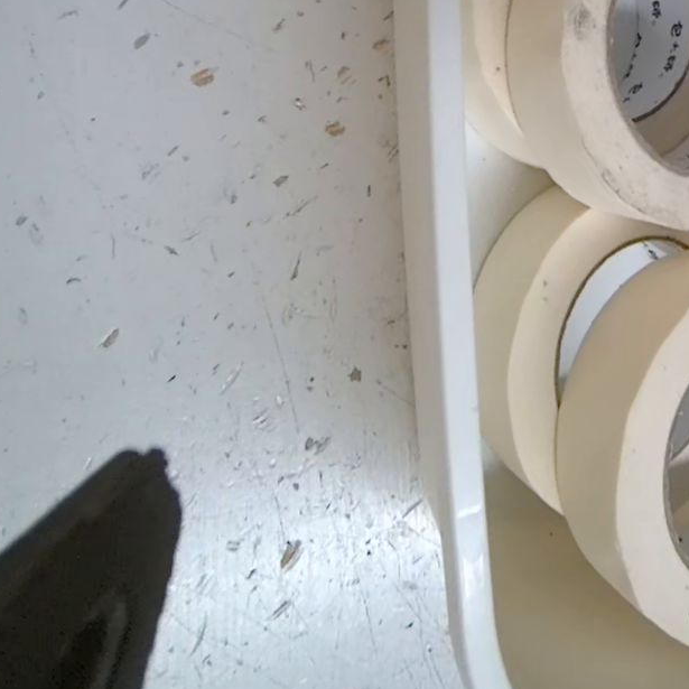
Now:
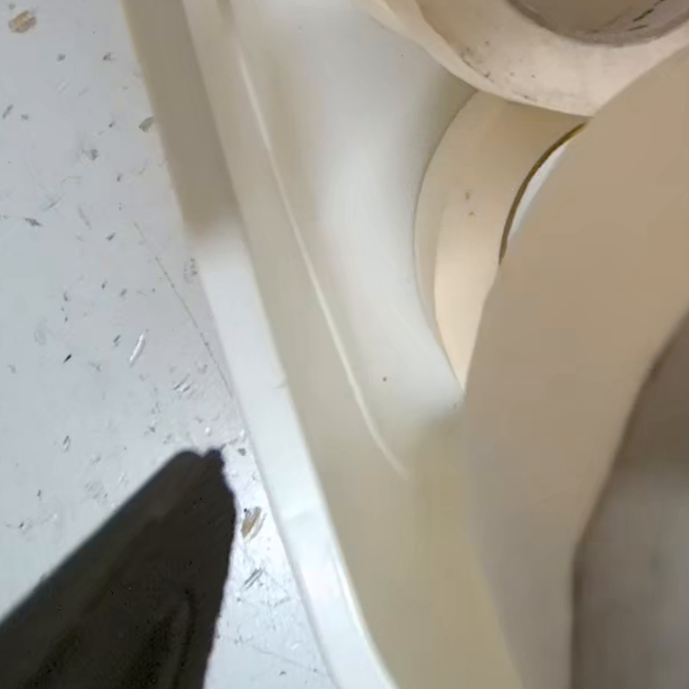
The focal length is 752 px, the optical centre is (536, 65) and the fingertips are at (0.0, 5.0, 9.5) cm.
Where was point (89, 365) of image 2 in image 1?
[187, 388]
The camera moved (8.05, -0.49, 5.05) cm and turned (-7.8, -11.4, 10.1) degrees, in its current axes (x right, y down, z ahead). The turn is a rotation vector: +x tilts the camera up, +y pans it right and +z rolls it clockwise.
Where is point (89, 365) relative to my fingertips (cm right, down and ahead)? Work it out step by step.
Same point in image 1: (187, 388)
Lens distortion: small
Without the rotation = (187, 388) rotated by (7.8, 11.4, -10.1) degrees = (413, 295)
Parallax in x = 413 − 89 = 324 px
Pixels from centre = 413 − 536 = -123 px
Depth = (focal length × move right − pixels from centre × move ahead) / parallax = (752 × 8.05 − (-123) × 5.05) / 324 = (6053.6 − (-621.15)) / 324 = 6674.75 / 324 = 20.6 cm
Right of the camera ≈ -12.3 cm
Down from the camera ≈ 7.7 cm
Offset = (right, down, depth) − fingertips = (-12.3, 7.7, 20.6) − (0.0, 5.0, 9.5) = (-12.3, 2.7, 11.1) cm
Would the fingertips close on that exact spot? no
